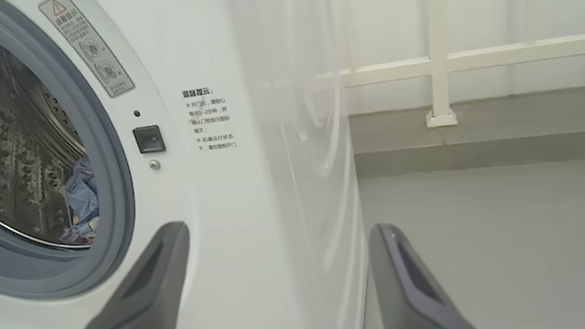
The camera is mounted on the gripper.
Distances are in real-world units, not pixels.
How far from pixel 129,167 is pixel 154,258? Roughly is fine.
~29 centimetres
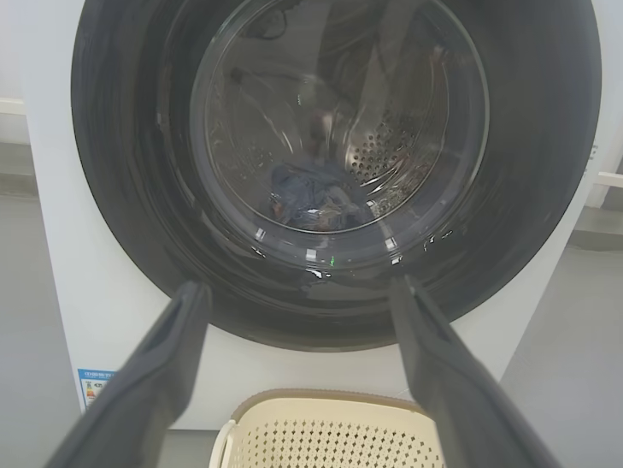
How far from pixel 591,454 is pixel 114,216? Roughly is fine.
~75 centimetres
